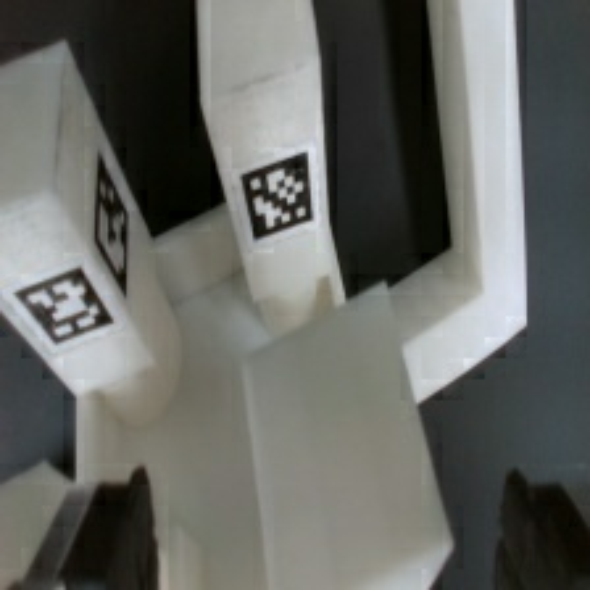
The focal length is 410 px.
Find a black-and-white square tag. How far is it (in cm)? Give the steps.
Position in the image: (280, 193)
Edge pixels: (250, 206), (310, 186)
Size in the image = sqrt((310 - 250)^2 + (206 - 186)^2) = 63 px
Actual size ≈ 1.9 cm
Depth = focal length * actual size / size in the image = 410 * 1.9 / 63 = 12.4 cm
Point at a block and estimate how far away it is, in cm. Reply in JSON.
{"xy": [262, 69], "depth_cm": 10.4}
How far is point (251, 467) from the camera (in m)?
0.161
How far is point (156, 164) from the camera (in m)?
0.176
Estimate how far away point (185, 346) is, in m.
0.180
